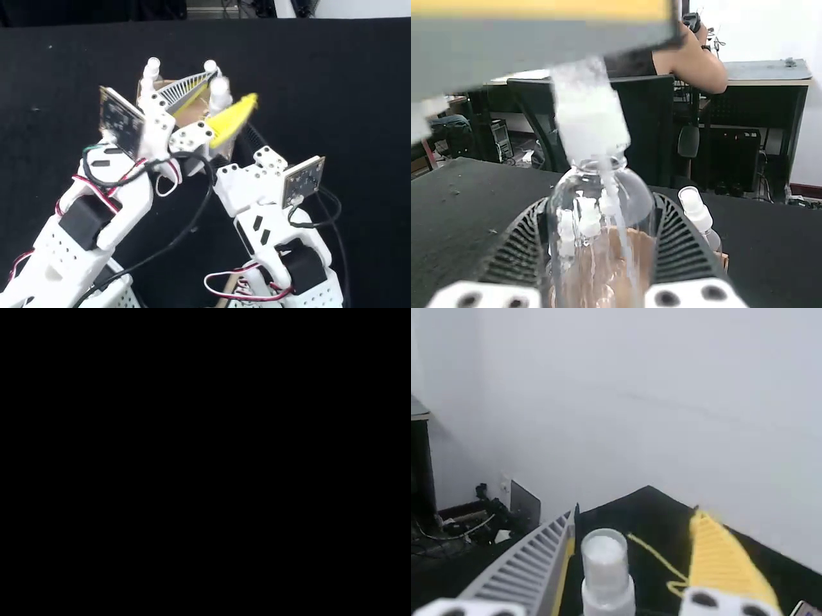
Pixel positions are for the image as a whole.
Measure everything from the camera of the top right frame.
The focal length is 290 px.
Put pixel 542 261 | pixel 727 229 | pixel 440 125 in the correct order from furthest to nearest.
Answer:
1. pixel 440 125
2. pixel 727 229
3. pixel 542 261

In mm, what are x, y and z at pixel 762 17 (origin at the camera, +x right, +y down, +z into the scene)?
(926, -821, 1793)

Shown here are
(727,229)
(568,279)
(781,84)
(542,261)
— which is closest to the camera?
(542,261)

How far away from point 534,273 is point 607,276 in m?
0.036

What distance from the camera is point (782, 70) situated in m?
1.561

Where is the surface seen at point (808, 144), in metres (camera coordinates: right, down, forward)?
(1.016, -0.034, 1.512)

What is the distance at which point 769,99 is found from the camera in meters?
1.577

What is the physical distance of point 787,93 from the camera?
1.526 metres

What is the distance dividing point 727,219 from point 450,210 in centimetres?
50.3

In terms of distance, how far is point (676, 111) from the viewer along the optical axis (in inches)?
49.61

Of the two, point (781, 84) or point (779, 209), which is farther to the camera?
point (781, 84)

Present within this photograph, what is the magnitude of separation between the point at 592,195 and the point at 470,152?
211.1 centimetres

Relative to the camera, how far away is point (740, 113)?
5.487 ft

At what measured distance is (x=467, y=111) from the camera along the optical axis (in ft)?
7.122

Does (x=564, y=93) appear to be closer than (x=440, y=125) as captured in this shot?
Yes

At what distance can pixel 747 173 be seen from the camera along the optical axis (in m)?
1.646

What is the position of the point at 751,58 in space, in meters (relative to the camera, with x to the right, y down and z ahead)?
(0.909, -0.601, 1.910)

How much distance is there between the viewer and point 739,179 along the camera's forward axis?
5.516ft

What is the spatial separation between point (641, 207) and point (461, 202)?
56.9 centimetres

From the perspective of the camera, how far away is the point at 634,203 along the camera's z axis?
0.114 m

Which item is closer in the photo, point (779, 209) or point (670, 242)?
point (670, 242)

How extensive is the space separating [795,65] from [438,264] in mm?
1846

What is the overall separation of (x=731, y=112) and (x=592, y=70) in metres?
1.748
